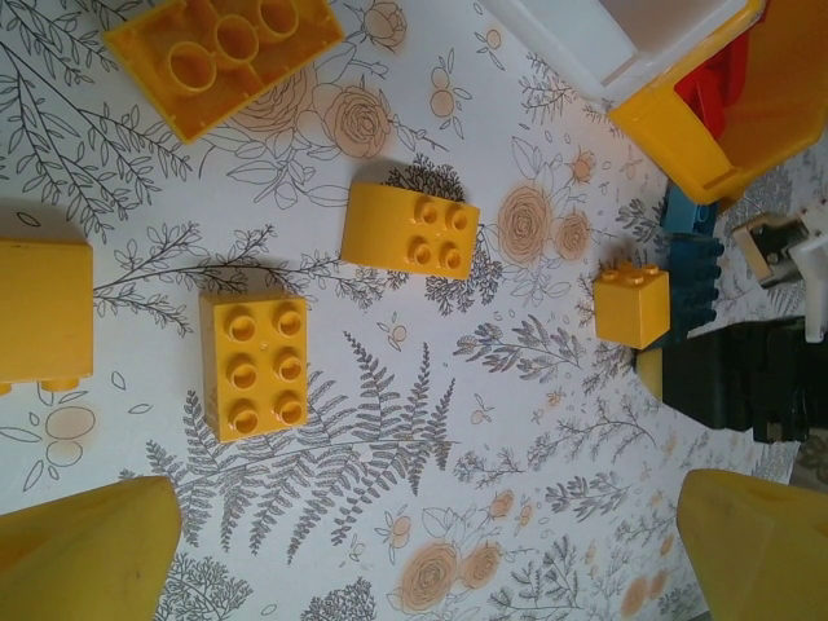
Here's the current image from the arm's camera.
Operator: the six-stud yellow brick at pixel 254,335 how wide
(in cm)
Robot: 3.3
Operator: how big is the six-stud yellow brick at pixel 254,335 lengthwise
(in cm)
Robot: 4.7
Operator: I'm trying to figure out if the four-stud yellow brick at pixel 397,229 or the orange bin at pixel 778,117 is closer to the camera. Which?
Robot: four-stud yellow brick
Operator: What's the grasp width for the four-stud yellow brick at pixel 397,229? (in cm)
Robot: 3.1
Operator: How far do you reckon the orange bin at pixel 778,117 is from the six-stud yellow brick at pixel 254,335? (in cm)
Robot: 31.2
